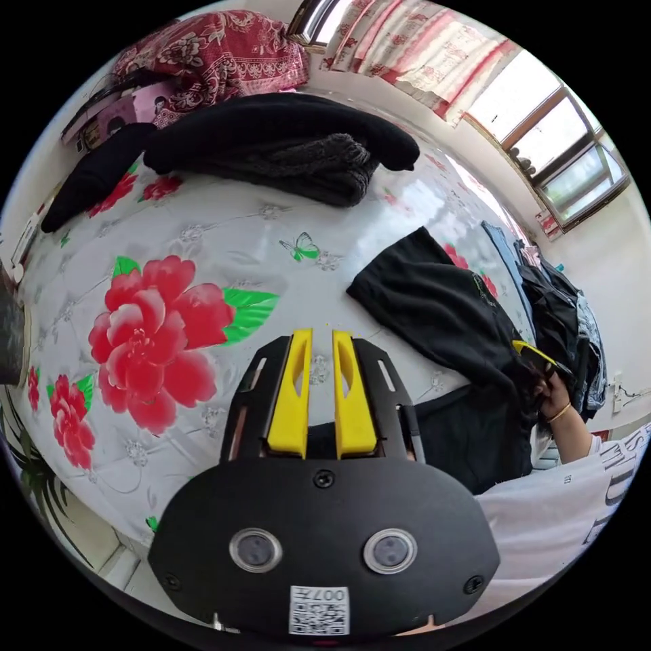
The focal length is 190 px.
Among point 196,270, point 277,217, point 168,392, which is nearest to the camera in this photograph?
point 168,392

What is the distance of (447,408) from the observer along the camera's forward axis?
10.24 inches

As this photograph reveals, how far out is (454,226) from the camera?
1.548 feet

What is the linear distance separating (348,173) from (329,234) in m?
0.119

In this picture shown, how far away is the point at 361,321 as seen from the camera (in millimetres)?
265

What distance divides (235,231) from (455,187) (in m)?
1.019

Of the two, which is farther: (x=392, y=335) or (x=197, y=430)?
(x=392, y=335)

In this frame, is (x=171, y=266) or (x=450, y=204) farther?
(x=450, y=204)

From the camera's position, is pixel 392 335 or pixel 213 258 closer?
pixel 213 258

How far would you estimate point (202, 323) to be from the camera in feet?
0.650

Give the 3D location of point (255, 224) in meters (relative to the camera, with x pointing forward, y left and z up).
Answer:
(0.256, 0.110, 0.163)

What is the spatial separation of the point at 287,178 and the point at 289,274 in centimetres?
19.3

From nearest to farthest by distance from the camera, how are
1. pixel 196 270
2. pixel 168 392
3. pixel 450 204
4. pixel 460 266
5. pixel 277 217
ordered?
pixel 168 392, pixel 196 270, pixel 277 217, pixel 460 266, pixel 450 204

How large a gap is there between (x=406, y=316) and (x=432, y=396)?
0.453ft

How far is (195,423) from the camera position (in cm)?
16.8

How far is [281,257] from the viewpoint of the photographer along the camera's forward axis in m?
0.254

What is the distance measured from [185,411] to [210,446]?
4.8 centimetres

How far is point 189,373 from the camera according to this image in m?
0.180

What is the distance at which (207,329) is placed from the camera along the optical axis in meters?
0.198

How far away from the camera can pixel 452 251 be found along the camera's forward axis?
41.4 cm

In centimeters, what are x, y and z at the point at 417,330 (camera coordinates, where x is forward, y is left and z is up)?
(28.8, -14.5, 0.0)

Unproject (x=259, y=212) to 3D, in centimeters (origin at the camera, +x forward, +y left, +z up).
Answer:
(26.4, 11.0, 19.0)

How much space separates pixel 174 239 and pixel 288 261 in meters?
0.182
